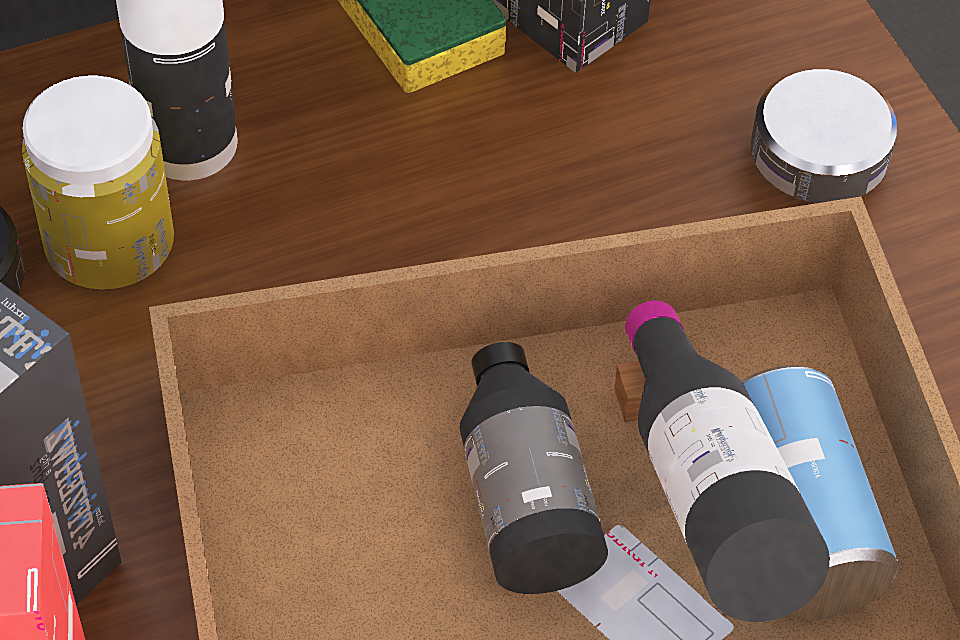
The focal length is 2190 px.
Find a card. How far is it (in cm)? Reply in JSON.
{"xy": [643, 597], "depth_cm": 115.8}
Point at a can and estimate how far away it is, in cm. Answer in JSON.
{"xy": [823, 135], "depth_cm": 130.8}
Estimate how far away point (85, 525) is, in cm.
111.2
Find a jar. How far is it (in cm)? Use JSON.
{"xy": [97, 182], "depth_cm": 119.5}
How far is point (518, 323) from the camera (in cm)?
124.4
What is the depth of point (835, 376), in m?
1.244
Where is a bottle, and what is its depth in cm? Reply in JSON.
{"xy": [723, 476], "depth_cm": 104.6}
